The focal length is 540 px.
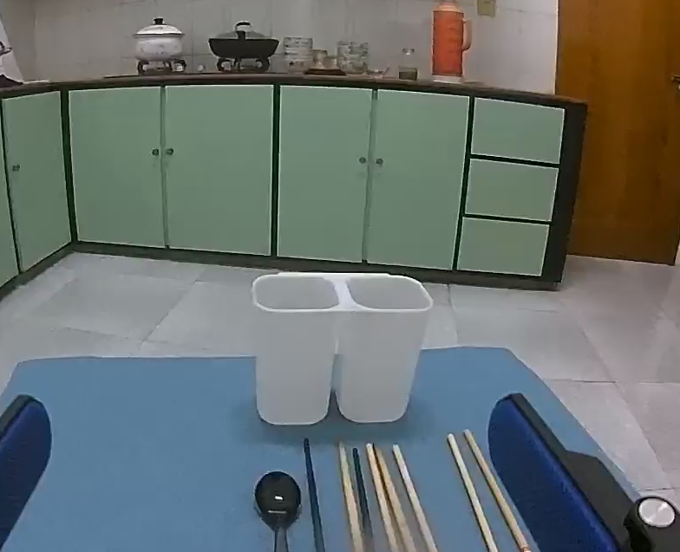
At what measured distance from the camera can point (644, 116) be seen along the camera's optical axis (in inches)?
91.43

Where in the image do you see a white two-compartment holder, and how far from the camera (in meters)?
(339,347), 0.442 meters

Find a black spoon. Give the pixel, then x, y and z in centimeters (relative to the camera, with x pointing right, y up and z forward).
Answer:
[278,542], at (-3.7, -18.3, 33.3)

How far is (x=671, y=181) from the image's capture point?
7.978 ft

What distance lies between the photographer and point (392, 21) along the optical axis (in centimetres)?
225.9

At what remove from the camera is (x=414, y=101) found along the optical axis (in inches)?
73.60

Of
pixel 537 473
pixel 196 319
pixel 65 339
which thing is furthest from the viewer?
pixel 196 319

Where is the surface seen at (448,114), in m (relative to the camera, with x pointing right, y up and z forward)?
(0.410, 0.585, 1.876)

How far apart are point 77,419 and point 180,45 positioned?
6.764 feet

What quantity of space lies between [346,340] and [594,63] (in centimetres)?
245.3

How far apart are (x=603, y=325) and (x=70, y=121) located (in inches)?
90.07

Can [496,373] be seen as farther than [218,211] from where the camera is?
No

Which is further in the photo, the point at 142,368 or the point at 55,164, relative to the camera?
the point at 55,164

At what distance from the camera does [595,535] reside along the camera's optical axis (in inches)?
3.00

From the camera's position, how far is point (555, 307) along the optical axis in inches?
77.16

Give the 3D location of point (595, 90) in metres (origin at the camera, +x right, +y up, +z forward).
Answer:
(1.281, 0.884, 2.302)

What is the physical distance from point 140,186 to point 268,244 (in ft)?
1.92

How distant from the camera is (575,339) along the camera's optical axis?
5.680 ft

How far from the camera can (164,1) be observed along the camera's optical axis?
2269mm
